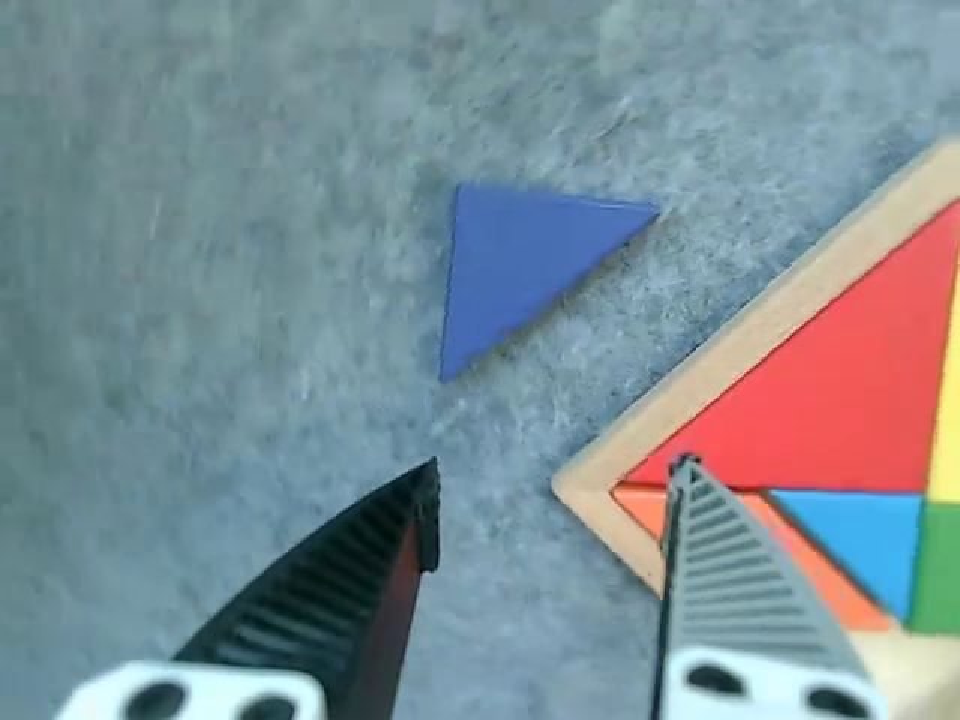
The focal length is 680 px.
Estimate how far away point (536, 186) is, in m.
0.158
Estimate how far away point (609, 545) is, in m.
0.171
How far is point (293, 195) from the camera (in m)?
0.165
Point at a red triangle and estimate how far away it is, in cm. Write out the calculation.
Pixel: (834, 411)
Edge pixels: (789, 337), (918, 491)
Apparent size = √((918 − 789)² + (491 − 337)²) = 201 px
Actual size ≈ 4.8 cm
Distance = focal length × actual size / apparent size = 680 × 4.8 / 201 = 16.2 cm
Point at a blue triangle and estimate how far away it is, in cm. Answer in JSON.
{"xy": [525, 246], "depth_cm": 15.5}
